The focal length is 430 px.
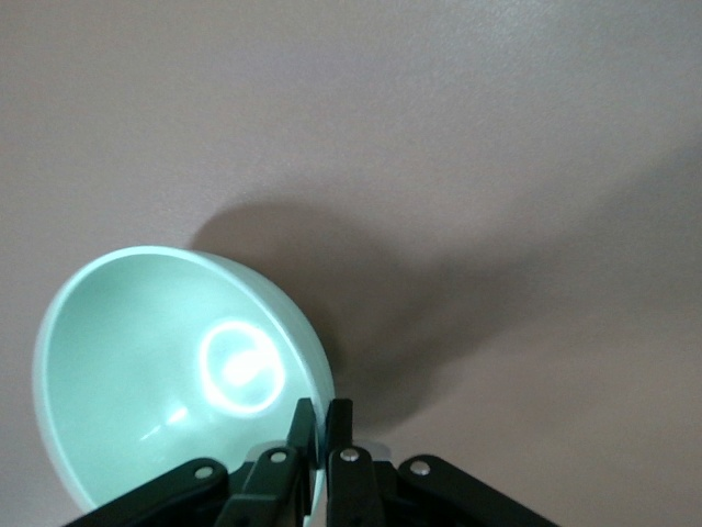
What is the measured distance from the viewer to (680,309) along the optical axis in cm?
16.8

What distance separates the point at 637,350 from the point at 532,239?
0.07 m

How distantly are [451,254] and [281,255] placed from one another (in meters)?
0.08

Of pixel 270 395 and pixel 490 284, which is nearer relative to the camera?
pixel 490 284

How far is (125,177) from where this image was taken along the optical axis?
0.21m

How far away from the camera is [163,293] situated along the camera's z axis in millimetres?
191

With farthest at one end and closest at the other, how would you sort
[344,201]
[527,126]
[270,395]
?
[270,395]
[344,201]
[527,126]

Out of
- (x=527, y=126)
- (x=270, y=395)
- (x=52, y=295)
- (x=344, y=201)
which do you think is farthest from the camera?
(x=52, y=295)

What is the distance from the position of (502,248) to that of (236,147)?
0.12 meters

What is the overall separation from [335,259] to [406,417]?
8.5 centimetres

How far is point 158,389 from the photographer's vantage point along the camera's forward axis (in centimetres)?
20.6

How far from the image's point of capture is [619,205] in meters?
0.16

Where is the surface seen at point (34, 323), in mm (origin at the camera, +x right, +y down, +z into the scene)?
(-186, 34, 245)

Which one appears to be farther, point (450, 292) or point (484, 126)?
point (450, 292)

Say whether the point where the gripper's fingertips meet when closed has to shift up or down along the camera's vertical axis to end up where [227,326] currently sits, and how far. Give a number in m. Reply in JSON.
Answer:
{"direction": "up", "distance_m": 0.030}

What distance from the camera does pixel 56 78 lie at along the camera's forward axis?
200mm

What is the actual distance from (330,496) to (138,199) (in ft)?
0.57

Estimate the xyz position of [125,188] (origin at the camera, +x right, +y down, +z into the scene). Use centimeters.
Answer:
(-11.3, -3.8, 20.8)

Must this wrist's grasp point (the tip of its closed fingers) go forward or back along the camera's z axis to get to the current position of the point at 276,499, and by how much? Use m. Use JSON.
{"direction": "back", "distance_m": 0.071}

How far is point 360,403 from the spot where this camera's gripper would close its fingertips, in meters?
0.05

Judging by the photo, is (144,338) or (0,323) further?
(0,323)

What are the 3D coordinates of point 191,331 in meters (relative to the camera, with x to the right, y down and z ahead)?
(-0.079, 0.032, 0.207)

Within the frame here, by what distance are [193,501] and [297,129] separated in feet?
0.47

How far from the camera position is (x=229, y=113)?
0.615ft

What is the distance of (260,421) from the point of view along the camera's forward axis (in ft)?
0.69

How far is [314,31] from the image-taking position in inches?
6.73

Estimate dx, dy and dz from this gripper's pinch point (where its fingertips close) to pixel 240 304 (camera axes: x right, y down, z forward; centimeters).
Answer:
(-4.2, -4.1, 3.5)
